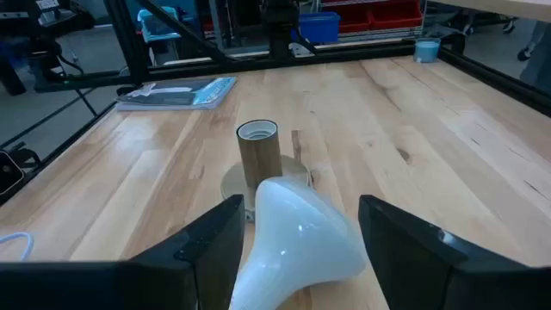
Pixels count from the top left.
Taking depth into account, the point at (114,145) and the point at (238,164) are 22.4 cm apart.
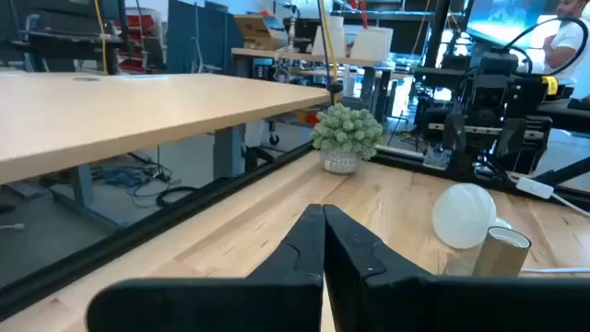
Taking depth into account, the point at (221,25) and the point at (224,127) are 222.9 cm apart.
